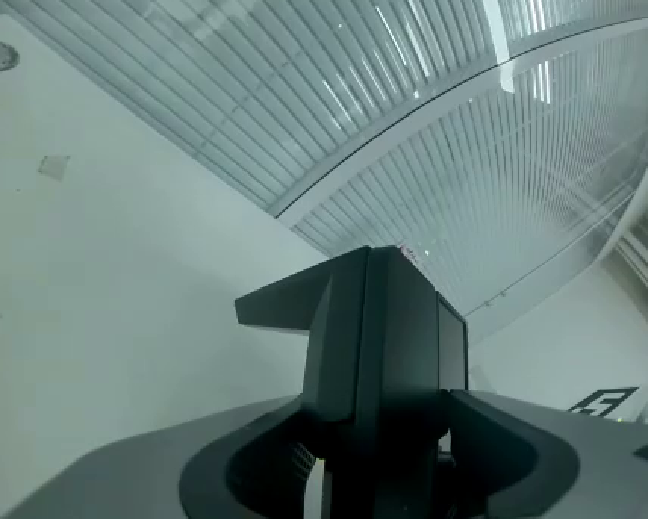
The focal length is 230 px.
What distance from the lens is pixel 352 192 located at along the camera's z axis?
0.443m

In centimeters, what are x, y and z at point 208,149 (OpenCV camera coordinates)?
(-17.8, -16.6, 32.9)

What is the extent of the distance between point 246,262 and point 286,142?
20.6cm

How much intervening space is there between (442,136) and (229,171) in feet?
1.275

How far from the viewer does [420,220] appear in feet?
1.740

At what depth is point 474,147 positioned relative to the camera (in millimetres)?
406

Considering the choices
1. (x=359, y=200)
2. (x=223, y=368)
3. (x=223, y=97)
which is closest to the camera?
(x=223, y=368)

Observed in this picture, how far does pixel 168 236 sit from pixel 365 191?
1.153 feet

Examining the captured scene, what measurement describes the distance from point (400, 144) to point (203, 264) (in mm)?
371

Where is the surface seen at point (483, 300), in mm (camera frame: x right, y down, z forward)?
(848, 210, 1015)

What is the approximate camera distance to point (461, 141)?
393mm

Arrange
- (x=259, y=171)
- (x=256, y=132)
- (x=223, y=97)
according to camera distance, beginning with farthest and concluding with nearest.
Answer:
(x=259, y=171)
(x=256, y=132)
(x=223, y=97)

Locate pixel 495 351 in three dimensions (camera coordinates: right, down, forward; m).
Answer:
(1.570, 0.852, 1.621)

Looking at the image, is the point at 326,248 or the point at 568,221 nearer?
the point at 326,248

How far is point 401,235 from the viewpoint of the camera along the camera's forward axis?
0.554 m

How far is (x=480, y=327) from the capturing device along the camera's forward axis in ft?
4.524

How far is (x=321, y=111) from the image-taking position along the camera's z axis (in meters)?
0.328

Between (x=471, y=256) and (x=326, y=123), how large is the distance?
65.2 centimetres

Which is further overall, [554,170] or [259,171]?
[554,170]

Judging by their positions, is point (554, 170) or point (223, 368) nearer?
point (223, 368)

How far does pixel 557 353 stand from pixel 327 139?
2.577m

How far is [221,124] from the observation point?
311 mm

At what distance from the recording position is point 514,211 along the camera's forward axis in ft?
1.868
